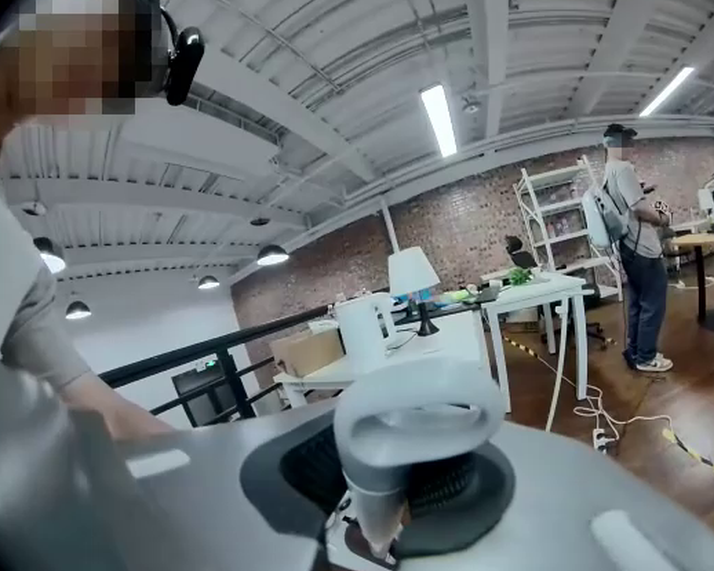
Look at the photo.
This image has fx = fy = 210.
Comparing how far the point at 412,306 and the point at 556,160 are from the camera, the nearer is the point at 412,306.
The point at 372,244 is at a depth of 12.7 ft.
The image puts the point at 346,248 at a depth of 13.7 ft.
The point at 357,333 is at a depth of 2.2 ft.
Seen from the camera, the point at 316,139 lies at a depth of 6.7 ft.
